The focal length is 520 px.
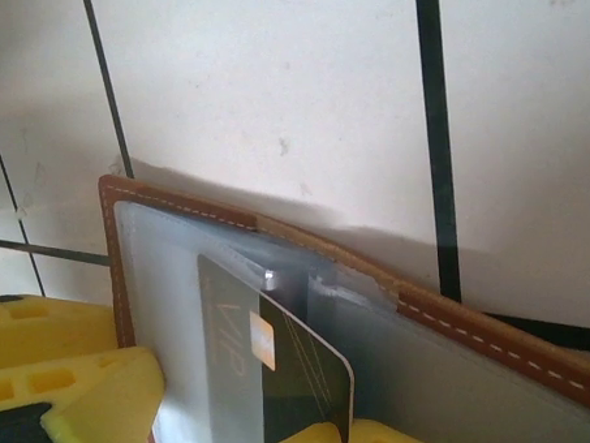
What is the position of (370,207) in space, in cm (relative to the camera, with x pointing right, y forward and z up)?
(1.4, 9.6, 0.2)

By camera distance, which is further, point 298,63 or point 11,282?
point 11,282

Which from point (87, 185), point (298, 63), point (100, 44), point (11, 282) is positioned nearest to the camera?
point (298, 63)

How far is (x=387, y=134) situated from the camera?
0.090 m

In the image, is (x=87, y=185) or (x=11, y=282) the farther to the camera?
(x=11, y=282)

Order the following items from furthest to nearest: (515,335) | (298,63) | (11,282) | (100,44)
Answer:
1. (11,282)
2. (100,44)
3. (298,63)
4. (515,335)

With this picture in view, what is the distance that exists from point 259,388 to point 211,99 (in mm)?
65

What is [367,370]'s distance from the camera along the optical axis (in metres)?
0.097

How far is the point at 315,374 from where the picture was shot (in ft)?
0.305

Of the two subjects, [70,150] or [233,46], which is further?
[70,150]

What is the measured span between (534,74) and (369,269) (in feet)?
0.141

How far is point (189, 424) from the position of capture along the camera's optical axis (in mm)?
145

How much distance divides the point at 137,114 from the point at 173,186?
0.072 ft

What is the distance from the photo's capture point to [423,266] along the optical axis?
9.1cm

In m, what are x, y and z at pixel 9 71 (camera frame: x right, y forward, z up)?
(-0.099, 0.191, 0.052)

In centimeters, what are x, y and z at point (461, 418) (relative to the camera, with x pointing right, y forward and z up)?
(2.9, 8.4, -3.4)

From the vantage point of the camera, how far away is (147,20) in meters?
0.129

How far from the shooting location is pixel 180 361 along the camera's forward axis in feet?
0.461

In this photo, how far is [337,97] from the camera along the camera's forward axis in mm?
95

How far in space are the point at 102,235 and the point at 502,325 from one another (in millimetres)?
139

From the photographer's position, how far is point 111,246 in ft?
0.522

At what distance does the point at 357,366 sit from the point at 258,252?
3.1cm

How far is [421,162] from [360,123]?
1.4cm
